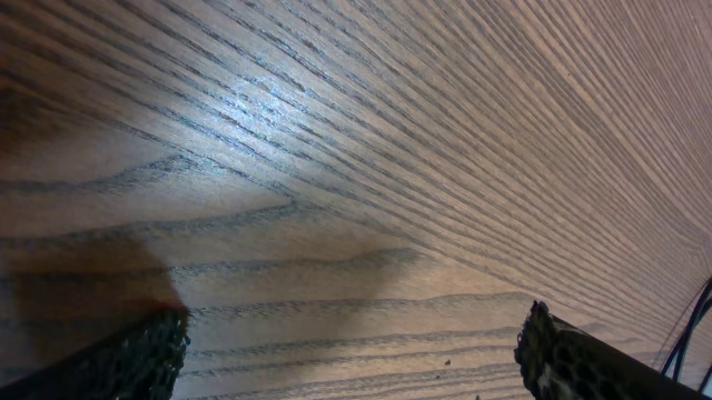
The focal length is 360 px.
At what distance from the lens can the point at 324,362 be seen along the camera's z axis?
12.9 cm

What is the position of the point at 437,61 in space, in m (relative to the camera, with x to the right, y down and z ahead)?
(0.027, -0.047, 0.121)

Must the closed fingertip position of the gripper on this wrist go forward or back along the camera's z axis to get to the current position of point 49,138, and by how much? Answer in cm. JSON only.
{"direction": "back", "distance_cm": 1.9}

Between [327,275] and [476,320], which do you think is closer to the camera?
[327,275]

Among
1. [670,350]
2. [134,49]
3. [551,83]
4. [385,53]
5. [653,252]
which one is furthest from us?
[670,350]

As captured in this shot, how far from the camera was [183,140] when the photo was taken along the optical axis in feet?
0.292

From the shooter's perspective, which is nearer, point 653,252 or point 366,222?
point 366,222

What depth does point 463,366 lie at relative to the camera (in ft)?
0.565

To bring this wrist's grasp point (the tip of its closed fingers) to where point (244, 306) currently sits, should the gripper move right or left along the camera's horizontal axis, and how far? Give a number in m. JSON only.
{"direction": "left", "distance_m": 0.033}

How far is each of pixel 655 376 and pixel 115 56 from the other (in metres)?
0.123

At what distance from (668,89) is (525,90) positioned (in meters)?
0.126

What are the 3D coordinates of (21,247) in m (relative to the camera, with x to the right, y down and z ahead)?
(-0.073, 0.010, 0.078)

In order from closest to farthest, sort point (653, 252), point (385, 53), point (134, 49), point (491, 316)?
point (134, 49) → point (385, 53) → point (491, 316) → point (653, 252)

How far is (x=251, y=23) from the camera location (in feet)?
0.295

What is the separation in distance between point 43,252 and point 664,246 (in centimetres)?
34.6

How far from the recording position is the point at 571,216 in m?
0.186

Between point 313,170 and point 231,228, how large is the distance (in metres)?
0.028

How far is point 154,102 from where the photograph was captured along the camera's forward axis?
0.084 m

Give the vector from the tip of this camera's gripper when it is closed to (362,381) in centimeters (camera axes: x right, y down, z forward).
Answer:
(0.3, 3.7, 4.6)

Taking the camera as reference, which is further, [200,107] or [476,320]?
[476,320]

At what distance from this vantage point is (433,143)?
0.422ft

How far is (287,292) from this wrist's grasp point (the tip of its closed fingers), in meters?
0.029

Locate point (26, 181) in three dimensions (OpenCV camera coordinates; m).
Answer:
(-0.070, -0.004, 0.076)

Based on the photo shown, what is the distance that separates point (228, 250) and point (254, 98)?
4.2 cm

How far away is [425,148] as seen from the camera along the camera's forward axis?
127 millimetres

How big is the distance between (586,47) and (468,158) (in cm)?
8.1

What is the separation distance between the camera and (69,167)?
0.079 meters
